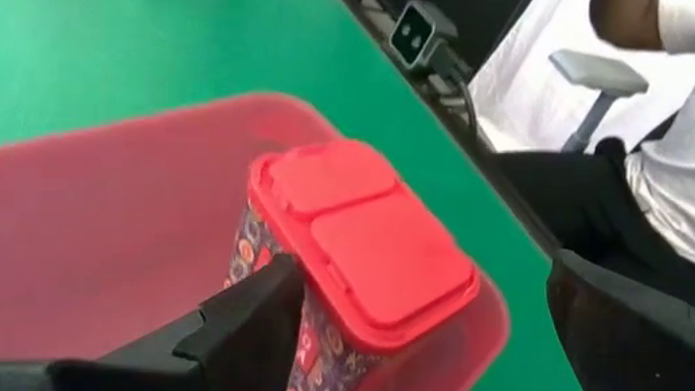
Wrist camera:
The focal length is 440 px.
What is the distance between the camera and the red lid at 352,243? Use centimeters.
10.9
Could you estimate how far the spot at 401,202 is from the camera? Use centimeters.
12.4
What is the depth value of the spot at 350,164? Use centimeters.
12.7
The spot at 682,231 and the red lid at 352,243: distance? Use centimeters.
68.2
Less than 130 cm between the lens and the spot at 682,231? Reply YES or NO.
YES
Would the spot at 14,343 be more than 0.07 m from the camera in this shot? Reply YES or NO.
YES
